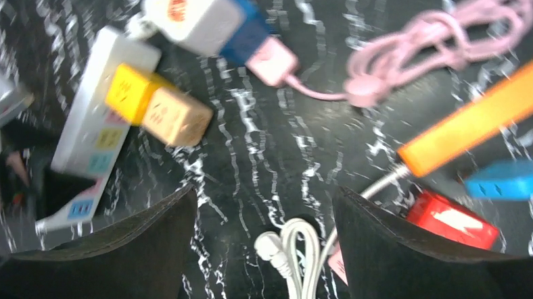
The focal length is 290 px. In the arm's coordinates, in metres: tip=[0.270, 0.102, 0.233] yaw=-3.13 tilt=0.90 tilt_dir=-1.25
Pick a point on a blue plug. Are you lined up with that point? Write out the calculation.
Blue plug: at (511, 181)
Where the gripper would land if lowered vertically: (328, 164)
Gap right in the image ≈ 0.157 m
Gap up in the image ≈ -0.006 m
Image right, in the arm's axes = (cos(yaw), sin(yaw)) = (cos(-3.13), sin(-3.13)) = (-1.000, -0.012)
Image up, in the arm's axes = (-sin(yaw), cos(yaw)) = (0.012, -1.000)
Move = gap right * image right + gap up * image up = 0.157 * (-1.000, -0.012) + (-0.006) * (0.012, -1.000) = (-0.157, 0.004) m
Target = tip + move = (0.270, 0.102) + (-0.157, 0.004) = (0.113, 0.106) m
Distance to move = sqrt((-0.157)^2 + 0.004^2) = 0.157 m
Lined up (within 0.02 m)? 0.157 >= 0.02, so no
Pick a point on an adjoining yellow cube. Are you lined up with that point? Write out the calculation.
Adjoining yellow cube: at (134, 86)
Where the gripper would land if lowered vertically: (328, 164)
Gap right in the image ≈ -0.228 m
Gap up in the image ≈ 0.099 m
Image right, in the arm's axes = (cos(yaw), sin(yaw)) = (cos(-3.13), sin(-3.13)) = (-1.000, -0.012)
Image up, in the arm's axes = (-sin(yaw), cos(yaw)) = (0.012, -1.000)
Move = gap right * image right + gap up * image up = -0.228 * (-1.000, -0.012) + 0.099 * (0.012, -1.000) = (0.229, -0.096) m
Target = tip + move = (0.270, 0.102) + (0.229, -0.096) = (0.499, 0.006) m
Distance to move = sqrt(0.229^2 + (-0.096)^2) = 0.248 m
Lined up (within 0.02 m)? 0.248 >= 0.02, so no
